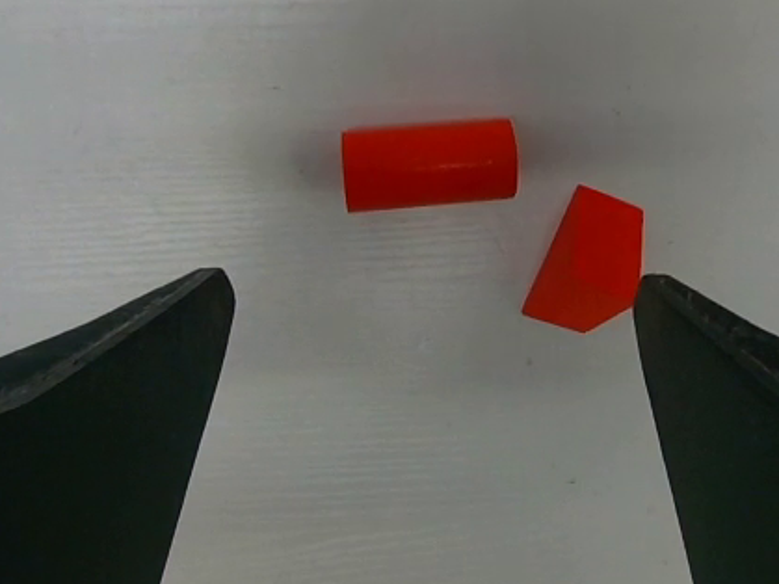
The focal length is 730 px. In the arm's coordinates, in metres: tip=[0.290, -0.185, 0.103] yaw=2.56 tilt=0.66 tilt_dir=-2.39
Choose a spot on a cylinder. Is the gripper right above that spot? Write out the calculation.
Cylinder: at (398, 166)
Going straight down, the gripper lands at: (402, 210)
Error right in the picture ≈ -0.001 m
Error up in the picture ≈ 0.014 m
Picture right, in the arm's axes = (cos(yaw), sin(yaw)) = (cos(2.56), sin(2.56)) = (-0.836, 0.549)
Picture up, in the arm's axes = (-sin(yaw), cos(yaw)) = (-0.549, -0.836)
Move = error right * picture right + error up * picture up = -0.001 * (-0.836, 0.549) + 0.014 * (-0.549, -0.836) = (-0.007, -0.012) m
New position = tip + move = (0.290, -0.185) + (-0.007, -0.012) = (0.283, -0.197) m
Length of the move = sqrt((-0.007)^2 + (-0.012)^2) = 0.014 m
Lined up (within 0.02 m)? 0.014 < 0.02, so yes
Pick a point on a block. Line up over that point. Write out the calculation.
Block: at (588, 278)
Going straight down, the gripper lands at: (402, 210)
Error right in the picture ≈ 0.055 m
Error up in the picture ≈ -0.022 m
Picture right, in the arm's axes = (cos(yaw), sin(yaw)) = (cos(2.56), sin(2.56)) = (-0.836, 0.549)
Picture up, in the arm's axes = (-sin(yaw), cos(yaw)) = (-0.549, -0.836)
Move = error right * picture right + error up * picture up = 0.055 * (-0.836, 0.549) + (-0.022) * (-0.549, -0.836) = (-0.034, 0.049) m
New position = tip + move = (0.290, -0.185) + (-0.034, 0.049) = (0.256, -0.136) m
Length of the move = sqrt((-0.034)^2 + 0.049^2) = 0.060 m
Lined up before the move (within 0.02 m)? 0.060 >= 0.02, so no
